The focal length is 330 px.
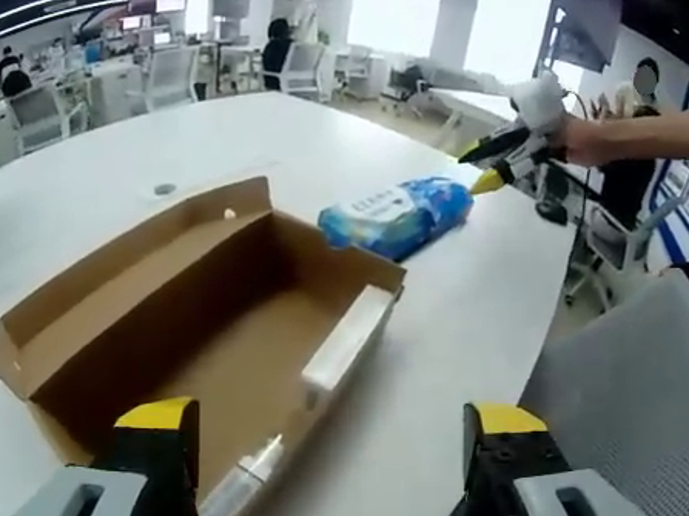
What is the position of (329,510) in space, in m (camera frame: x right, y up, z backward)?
(-0.008, -0.191, -0.193)

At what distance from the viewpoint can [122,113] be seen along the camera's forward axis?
2.160 metres

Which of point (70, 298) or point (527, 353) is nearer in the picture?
point (70, 298)

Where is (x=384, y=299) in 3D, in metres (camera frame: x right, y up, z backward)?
(0.036, -0.037, -0.289)

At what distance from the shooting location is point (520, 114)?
14.32 inches

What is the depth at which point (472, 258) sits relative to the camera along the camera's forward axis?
478 mm

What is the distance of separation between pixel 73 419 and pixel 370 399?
0.257m

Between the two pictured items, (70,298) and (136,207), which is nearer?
(70,298)

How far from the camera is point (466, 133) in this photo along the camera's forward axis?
246.4 centimetres

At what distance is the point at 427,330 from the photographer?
1.157 ft

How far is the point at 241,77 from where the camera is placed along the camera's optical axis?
3.658 meters

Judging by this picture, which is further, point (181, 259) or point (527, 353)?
point (527, 353)

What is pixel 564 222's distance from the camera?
2.159 feet

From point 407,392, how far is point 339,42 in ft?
19.337

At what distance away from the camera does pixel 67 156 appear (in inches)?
22.87

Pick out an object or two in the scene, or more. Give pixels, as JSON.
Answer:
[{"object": "white mesh chair", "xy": [634, 404]}]

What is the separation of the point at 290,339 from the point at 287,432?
0.320ft

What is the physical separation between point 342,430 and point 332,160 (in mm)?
551
